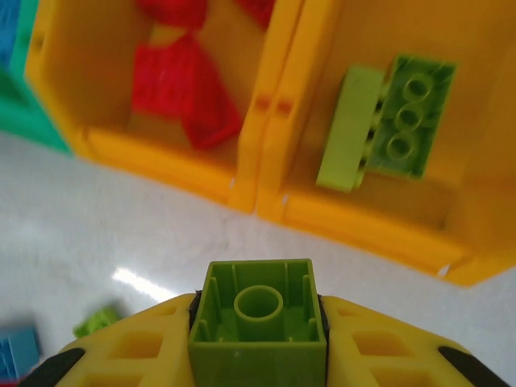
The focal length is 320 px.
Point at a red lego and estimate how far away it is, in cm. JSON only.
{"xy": [178, 85], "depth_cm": 15.1}
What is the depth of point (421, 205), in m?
0.192
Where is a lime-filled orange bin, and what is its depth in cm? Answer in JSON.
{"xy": [447, 223], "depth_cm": 18.7}
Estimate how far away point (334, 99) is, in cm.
19.9
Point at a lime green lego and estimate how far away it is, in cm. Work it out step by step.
Location: (256, 334)
Edge pixels: (193, 323), (322, 323)
Size in the image = 322 − 193 = 129 px
Physical size ≈ 2.9 cm
Distance from the camera = focal length × physical size ÷ size in the image = 320 × 2.9 ÷ 129 = 7.2 cm
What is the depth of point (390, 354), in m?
0.064
